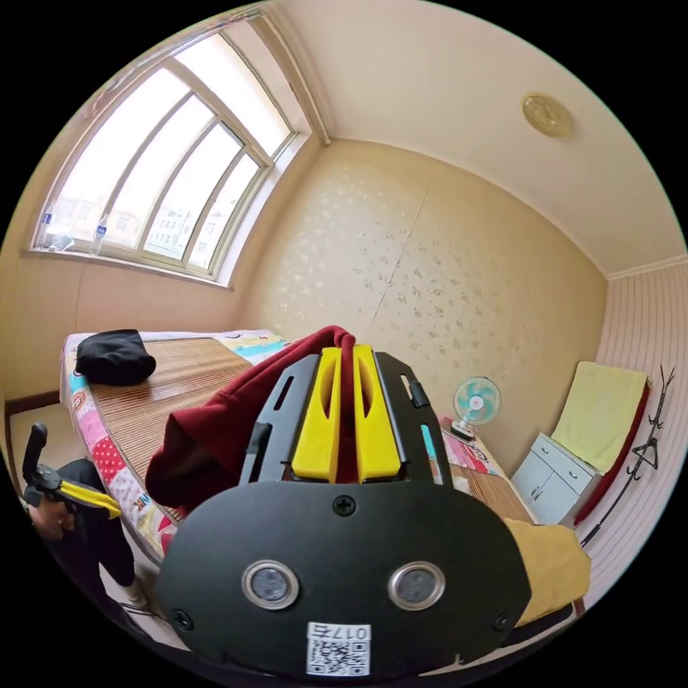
**For this image, is the camera closer to the spot at (288, 205) or not, when compared with the spot at (489, 476)?
Options: Yes | No**
No

**Give me the depth of the spot at (504, 282).
Options: 1.58 m | 3.46 m | 7.60 m**
1.58 m

**Looking at this photo, what's the depth of the spot at (247, 230)?
Options: 2.87 m | 1.82 m**
1.82 m

**Camera distance of the spot at (390, 292)?
Options: 3.26 m | 1.89 m**
1.89 m

**What's the distance from my viewpoint to the spot at (484, 386)?
Options: 1.41 m | 0.94 m**
1.41 m

**What's the distance to the spot at (218, 202) from the camera position?
Options: 4.14 m | 2.50 m | 1.51 m**
1.51 m

**distance from the spot at (504, 282) to the spot at (489, 476)?
Options: 1.04 m | 1.78 m**
1.78 m

